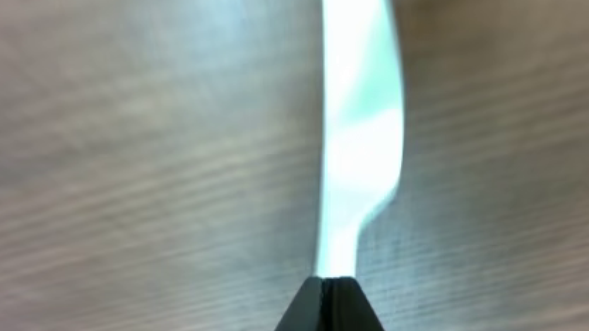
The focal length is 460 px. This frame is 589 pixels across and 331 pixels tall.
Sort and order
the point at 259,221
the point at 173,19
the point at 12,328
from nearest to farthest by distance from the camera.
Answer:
the point at 173,19
the point at 259,221
the point at 12,328

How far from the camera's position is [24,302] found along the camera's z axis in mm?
164

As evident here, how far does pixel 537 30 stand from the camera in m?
0.113

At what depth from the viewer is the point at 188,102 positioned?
0.130 m

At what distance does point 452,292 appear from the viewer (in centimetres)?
14.8

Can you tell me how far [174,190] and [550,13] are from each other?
116 mm

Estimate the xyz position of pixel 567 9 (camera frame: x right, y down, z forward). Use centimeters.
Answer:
(7.0, -4.0, 11.1)

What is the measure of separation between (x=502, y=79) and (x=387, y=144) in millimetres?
36

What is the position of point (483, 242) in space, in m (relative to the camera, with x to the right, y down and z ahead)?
(0.059, 0.024, 0.140)

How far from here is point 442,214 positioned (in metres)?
0.137

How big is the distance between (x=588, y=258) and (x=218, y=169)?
11.7 cm

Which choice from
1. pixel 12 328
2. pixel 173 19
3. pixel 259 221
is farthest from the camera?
pixel 12 328

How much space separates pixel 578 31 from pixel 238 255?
11.7 cm

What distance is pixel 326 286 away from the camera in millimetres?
98

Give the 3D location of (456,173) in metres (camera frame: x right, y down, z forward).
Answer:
(0.048, 0.002, 0.131)

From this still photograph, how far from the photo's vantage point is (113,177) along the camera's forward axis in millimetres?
142

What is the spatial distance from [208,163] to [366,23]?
0.199 ft

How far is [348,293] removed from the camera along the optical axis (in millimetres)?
84

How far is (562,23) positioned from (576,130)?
0.031 meters

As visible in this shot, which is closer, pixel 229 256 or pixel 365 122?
pixel 365 122

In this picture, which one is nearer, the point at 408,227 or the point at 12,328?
the point at 408,227

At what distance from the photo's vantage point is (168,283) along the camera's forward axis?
0.511ft

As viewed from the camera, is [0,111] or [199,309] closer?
[0,111]
